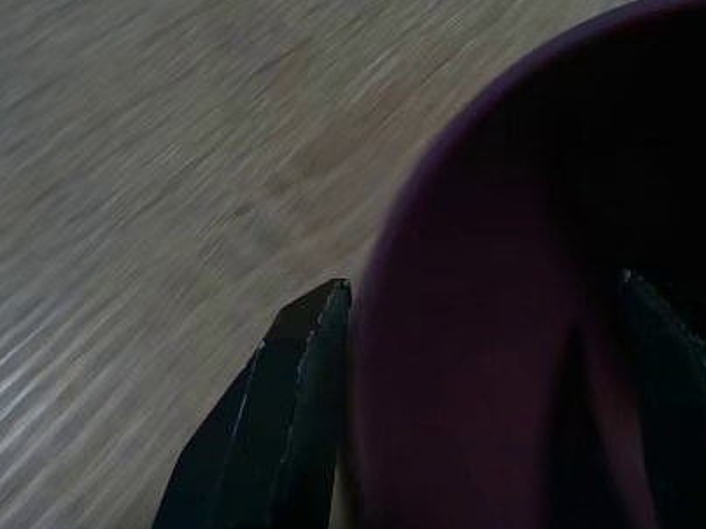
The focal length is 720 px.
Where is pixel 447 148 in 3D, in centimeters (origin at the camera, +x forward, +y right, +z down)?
(10.0, 1.3, -1.6)

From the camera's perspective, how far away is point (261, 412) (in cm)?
8.0

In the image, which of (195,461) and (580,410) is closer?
(195,461)

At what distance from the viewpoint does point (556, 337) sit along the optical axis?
117mm

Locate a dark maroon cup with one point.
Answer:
(703, 232)

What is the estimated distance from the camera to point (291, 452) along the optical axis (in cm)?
7.5

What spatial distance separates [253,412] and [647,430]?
0.051 meters

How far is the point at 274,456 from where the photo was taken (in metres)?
0.074

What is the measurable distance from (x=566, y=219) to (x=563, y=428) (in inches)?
1.33

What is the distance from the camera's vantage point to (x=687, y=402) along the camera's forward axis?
79 millimetres

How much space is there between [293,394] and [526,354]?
46 millimetres

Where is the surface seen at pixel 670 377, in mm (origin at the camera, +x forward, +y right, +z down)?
(85, 39, 14)

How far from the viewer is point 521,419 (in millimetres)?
112

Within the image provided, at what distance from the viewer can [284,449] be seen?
0.246 ft

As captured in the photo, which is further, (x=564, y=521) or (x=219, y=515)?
(x=564, y=521)

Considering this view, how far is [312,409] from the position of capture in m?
0.080
